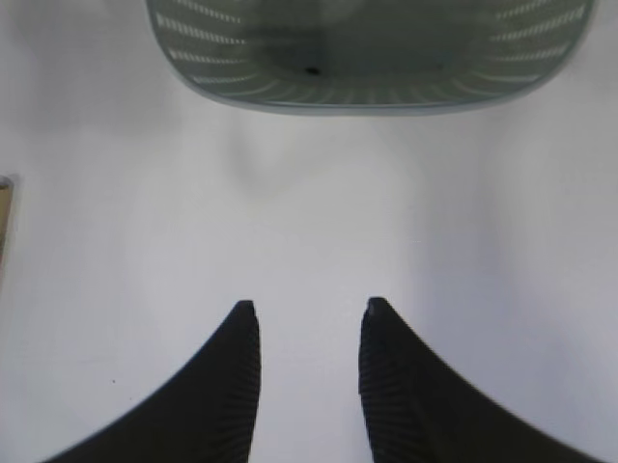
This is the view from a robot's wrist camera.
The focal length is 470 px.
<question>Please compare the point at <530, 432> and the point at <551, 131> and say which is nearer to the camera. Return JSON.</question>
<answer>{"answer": "point at <530, 432>"}</answer>
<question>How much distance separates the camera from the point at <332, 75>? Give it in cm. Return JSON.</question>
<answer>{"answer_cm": 24.6}</answer>
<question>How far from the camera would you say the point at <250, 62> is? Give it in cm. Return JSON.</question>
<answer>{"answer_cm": 23.8}</answer>
